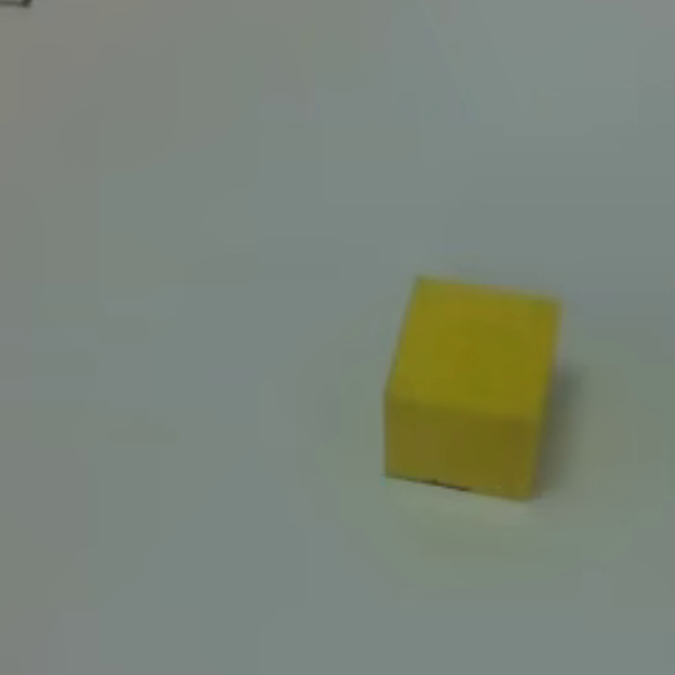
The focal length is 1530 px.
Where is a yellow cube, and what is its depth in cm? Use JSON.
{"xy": [474, 366], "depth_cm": 39.3}
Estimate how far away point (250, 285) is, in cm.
46.0
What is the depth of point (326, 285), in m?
0.461
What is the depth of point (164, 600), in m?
0.395
